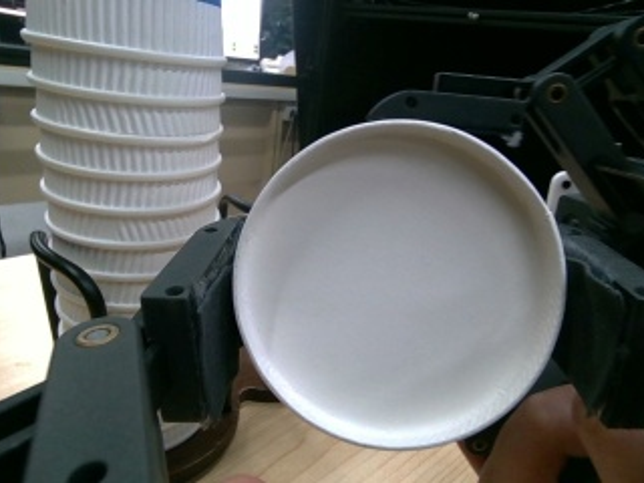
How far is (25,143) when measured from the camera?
133.0 centimetres

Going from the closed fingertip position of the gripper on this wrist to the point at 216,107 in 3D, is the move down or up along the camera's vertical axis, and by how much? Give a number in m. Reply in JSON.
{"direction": "up", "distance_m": 0.062}

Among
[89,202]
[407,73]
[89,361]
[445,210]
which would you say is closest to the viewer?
[89,361]

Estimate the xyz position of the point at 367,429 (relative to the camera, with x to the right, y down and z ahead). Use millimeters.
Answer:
(9, 35, 81)

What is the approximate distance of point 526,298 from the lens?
0.083m

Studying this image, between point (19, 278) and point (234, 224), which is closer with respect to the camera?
point (234, 224)

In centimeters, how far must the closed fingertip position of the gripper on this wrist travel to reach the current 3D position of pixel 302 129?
154.7

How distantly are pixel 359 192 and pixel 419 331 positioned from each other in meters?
0.030

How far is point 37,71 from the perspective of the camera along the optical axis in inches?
6.88

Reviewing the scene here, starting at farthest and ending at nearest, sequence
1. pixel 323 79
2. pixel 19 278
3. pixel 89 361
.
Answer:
pixel 323 79 > pixel 19 278 > pixel 89 361

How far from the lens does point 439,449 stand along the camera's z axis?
0.919 feet

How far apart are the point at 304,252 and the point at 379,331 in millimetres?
22

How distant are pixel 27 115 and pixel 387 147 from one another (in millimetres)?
1541

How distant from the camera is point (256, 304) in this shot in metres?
0.087

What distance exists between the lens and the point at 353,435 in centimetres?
7.9

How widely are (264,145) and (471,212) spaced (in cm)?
193.3

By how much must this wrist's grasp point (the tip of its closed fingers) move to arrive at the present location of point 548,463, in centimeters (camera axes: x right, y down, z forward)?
(5.2, 6.4, 1.4)

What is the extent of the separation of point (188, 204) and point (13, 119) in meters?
1.407

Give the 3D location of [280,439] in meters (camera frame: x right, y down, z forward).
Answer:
(-0.025, 0.124, 0.274)

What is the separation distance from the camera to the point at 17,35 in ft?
5.197

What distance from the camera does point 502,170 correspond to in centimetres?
8.1

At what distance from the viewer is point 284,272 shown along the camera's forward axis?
88mm

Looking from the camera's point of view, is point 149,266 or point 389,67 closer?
point 149,266

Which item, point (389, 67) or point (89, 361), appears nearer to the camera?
point (89, 361)

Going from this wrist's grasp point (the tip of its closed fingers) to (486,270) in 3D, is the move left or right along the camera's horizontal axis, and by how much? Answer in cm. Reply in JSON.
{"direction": "right", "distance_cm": 1.7}

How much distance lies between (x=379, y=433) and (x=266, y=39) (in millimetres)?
2396

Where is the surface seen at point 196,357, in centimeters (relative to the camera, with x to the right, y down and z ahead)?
(-2.1, 1.9, 7.4)
